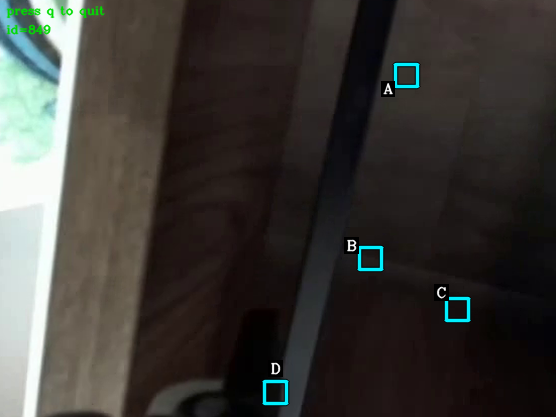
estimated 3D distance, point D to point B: 880 mm
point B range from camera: 1007 mm
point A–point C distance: 312 mm
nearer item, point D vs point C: Point D
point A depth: 944 mm
